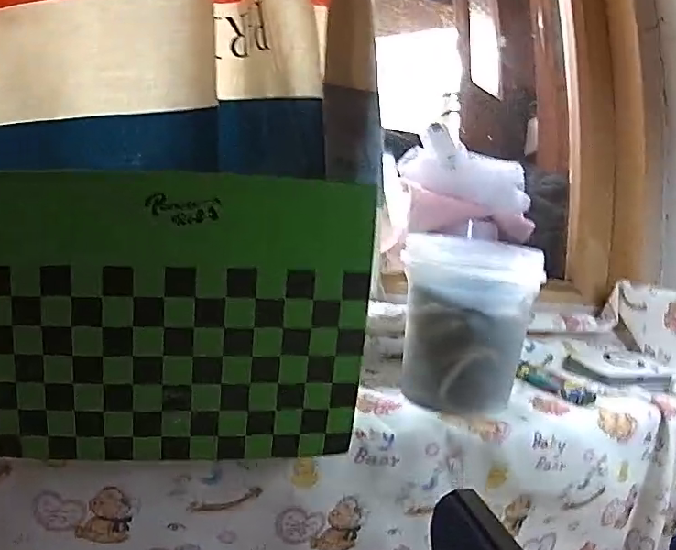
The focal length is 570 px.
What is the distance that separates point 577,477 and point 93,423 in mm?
319

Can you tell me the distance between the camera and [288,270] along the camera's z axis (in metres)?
0.245

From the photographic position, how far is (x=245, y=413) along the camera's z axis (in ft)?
0.821

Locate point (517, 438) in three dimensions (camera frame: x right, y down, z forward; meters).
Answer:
(0.118, 0.098, 0.334)

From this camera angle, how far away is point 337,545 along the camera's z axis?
0.303 metres

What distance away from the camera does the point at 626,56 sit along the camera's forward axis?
0.517 meters

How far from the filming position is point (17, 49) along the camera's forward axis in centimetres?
27.9

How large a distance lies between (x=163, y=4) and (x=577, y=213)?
0.439m

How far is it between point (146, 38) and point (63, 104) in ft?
0.212

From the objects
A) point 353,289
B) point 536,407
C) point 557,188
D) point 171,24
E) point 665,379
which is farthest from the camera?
point 557,188

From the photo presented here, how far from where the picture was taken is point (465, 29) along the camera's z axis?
1057 millimetres

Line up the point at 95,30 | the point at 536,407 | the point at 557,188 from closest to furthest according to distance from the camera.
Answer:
the point at 95,30, the point at 536,407, the point at 557,188

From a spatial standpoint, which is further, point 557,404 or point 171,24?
point 557,404

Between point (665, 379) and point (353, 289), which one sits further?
point (665, 379)

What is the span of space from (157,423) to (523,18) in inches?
40.18

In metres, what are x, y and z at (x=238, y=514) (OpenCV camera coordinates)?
(-0.049, 0.129, 0.280)

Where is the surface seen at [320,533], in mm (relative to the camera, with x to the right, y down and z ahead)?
(-5, 146, 298)

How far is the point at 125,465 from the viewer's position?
0.254m

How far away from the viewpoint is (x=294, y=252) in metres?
0.245

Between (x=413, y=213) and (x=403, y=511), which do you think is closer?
(x=403, y=511)

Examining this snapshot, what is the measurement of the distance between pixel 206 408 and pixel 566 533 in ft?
0.996

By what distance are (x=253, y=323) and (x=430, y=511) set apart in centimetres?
17.8

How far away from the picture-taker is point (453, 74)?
1104 millimetres
